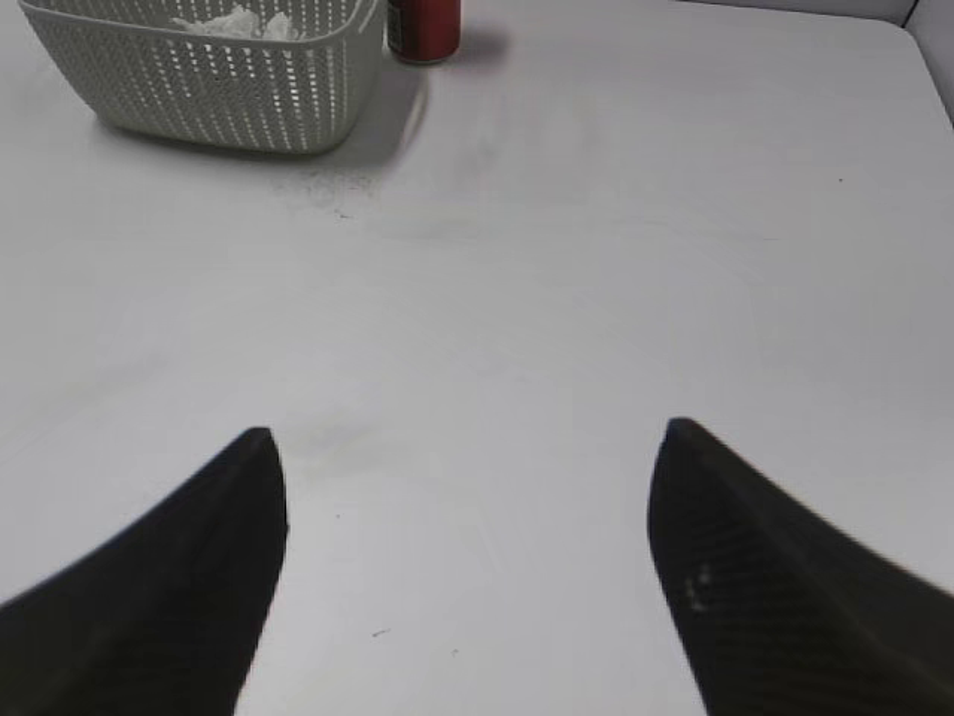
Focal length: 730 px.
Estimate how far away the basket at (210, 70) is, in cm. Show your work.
True size ≈ 18.2 cm
Edges: (66, 77), (374, 77)
Size in the image = 374 - 66 = 308 px
Depth = focal length * true size / size in the image = 730 * 18.2 / 308 = 43.1 cm
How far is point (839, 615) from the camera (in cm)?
6.9
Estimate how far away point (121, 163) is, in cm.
46.3
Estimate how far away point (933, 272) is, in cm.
40.1
